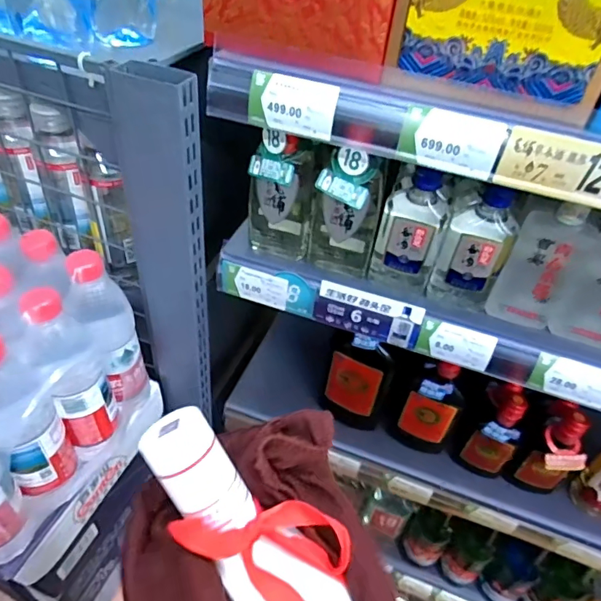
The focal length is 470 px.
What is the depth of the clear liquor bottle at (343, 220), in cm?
45.7
